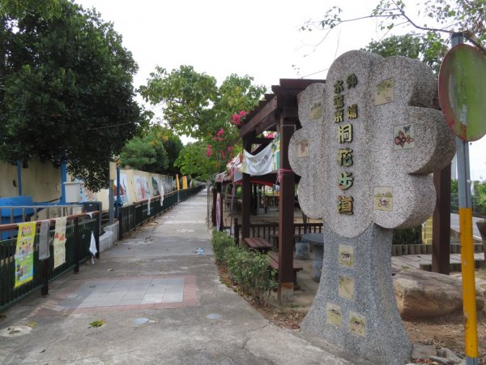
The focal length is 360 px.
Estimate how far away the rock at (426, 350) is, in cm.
388.5
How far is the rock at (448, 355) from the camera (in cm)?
369.1
